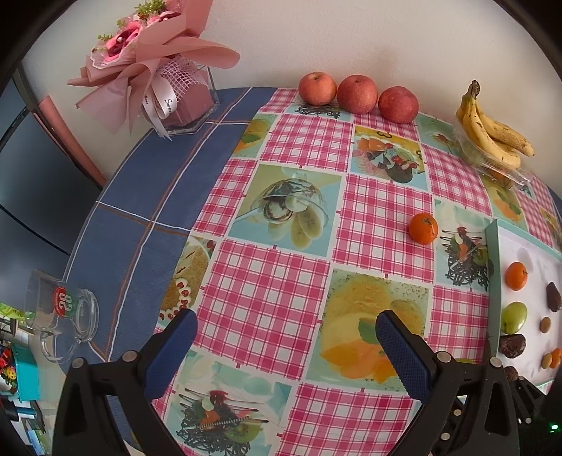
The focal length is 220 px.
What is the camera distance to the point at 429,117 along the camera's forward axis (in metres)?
0.316

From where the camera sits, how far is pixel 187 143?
32.9cm

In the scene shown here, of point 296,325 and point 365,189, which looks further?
point 365,189

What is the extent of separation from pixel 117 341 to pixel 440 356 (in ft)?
1.047

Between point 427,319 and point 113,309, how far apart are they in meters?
0.386

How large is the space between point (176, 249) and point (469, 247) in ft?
1.232

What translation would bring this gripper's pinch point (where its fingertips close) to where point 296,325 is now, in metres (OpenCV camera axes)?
(0.011, 0.040, 0.066)

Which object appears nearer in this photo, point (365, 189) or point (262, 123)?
point (365, 189)

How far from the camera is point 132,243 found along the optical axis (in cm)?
25.4

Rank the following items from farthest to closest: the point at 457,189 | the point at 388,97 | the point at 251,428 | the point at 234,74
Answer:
the point at 234,74, the point at 388,97, the point at 457,189, the point at 251,428

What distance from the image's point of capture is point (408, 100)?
0.851 ft

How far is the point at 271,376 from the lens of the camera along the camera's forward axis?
178 mm

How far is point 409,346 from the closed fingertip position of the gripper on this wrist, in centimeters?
7.9

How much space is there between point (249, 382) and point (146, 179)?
34.7 centimetres

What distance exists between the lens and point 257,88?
393 millimetres

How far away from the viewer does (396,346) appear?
81 mm

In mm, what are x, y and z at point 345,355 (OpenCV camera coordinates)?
(58, 102, 180)

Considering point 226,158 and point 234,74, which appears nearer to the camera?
point 226,158

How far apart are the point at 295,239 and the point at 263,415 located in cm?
18.7

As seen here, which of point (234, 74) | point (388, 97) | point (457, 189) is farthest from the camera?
point (234, 74)

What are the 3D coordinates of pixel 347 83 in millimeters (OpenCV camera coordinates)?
(109, -283, 281)

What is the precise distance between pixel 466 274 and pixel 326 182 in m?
0.215

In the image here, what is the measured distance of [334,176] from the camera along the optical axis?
0.857 ft

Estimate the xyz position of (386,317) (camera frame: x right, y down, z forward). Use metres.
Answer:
(0.050, 0.035, 0.094)

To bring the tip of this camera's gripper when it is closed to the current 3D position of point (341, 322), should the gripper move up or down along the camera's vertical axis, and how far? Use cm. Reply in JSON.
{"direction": "down", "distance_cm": 3.7}

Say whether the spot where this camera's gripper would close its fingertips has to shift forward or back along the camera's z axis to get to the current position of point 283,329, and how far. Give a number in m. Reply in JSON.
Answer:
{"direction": "forward", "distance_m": 0.065}

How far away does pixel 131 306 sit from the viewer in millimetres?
216
